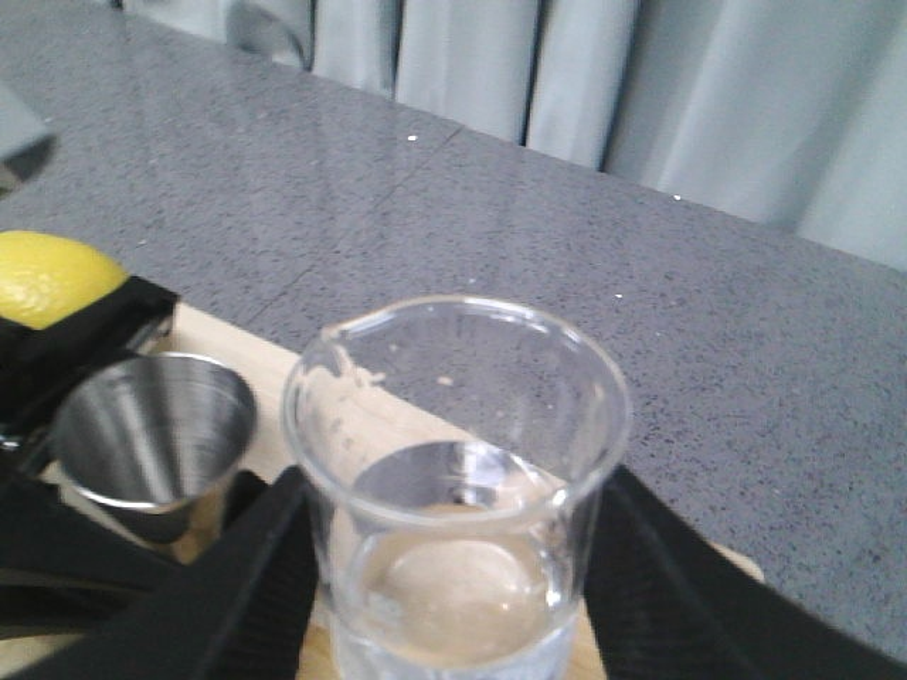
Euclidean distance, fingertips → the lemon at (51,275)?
Around 8.9 in

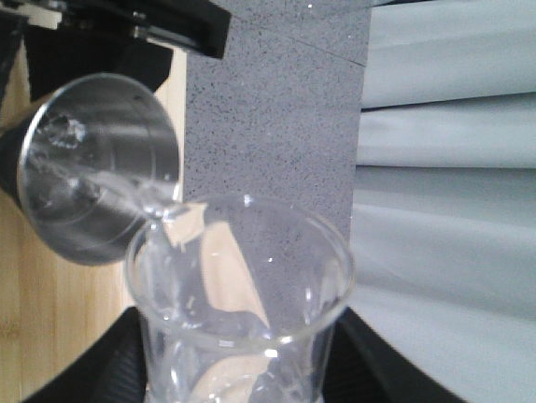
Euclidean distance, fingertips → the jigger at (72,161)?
Around 2.7 in

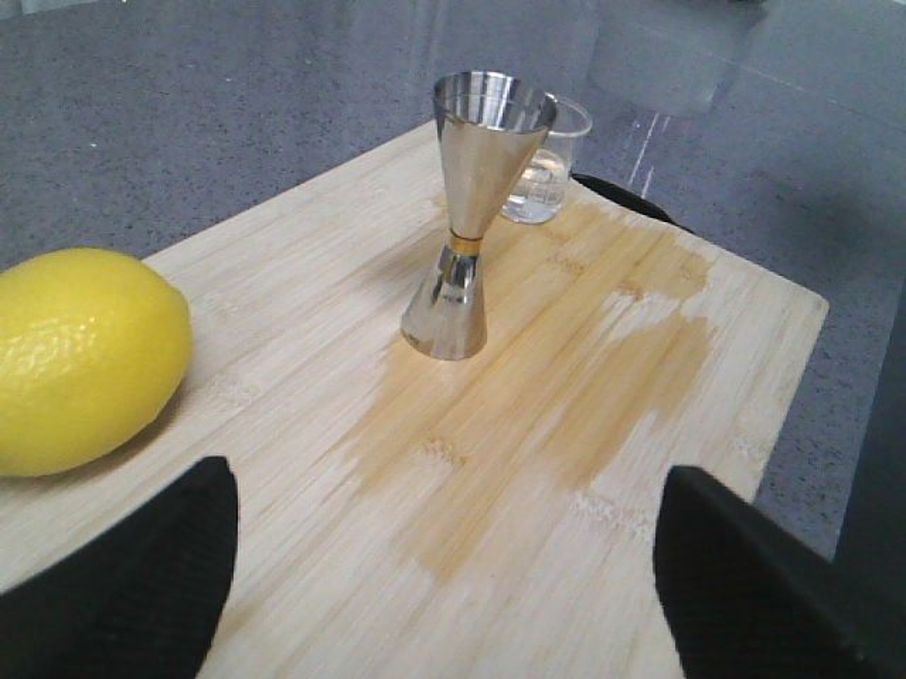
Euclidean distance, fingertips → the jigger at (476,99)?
Around 7.6 in

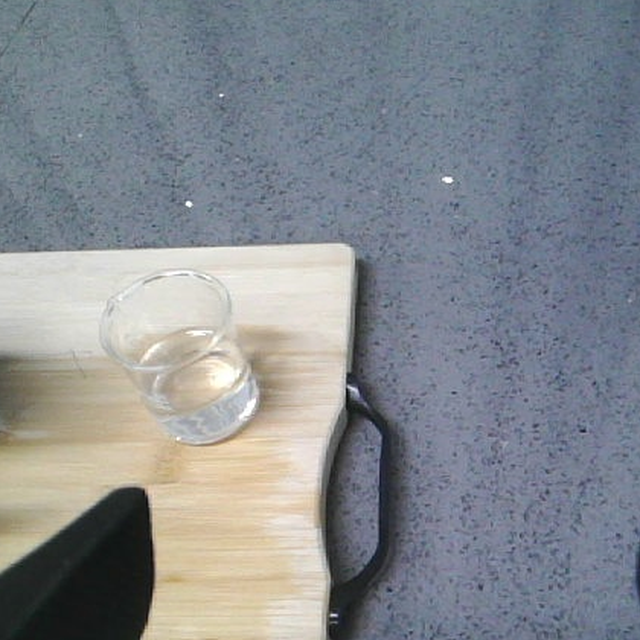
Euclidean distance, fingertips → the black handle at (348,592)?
Around 6.8 in

